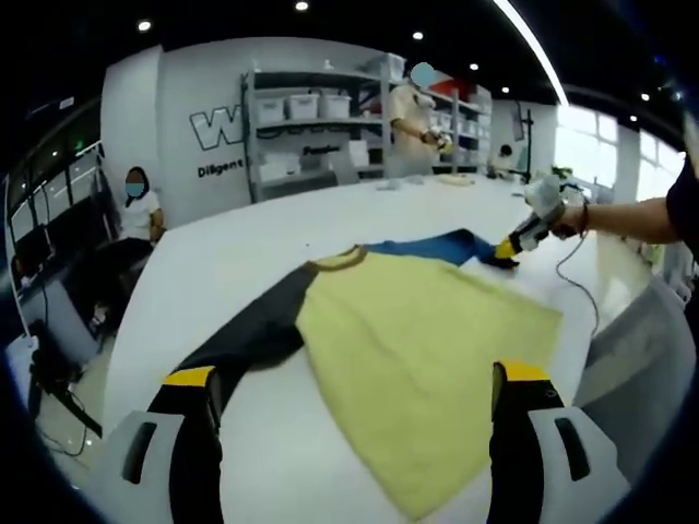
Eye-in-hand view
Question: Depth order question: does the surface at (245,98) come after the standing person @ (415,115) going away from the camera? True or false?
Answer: true

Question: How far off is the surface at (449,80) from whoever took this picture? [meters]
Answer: about 3.327 m

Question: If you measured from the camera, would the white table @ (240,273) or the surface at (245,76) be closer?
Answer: the white table @ (240,273)

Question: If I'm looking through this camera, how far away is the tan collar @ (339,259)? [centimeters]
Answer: about 47.0 cm

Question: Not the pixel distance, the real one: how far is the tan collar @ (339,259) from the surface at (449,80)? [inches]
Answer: about 198.2 in

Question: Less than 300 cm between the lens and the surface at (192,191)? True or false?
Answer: true

